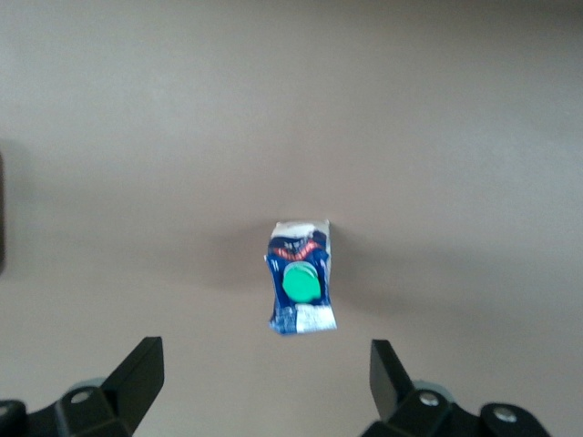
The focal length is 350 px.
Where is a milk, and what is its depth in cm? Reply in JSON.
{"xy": [301, 278], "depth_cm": 31.2}
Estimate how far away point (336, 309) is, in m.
0.52
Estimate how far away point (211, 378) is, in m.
0.55
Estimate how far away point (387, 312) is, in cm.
51.3
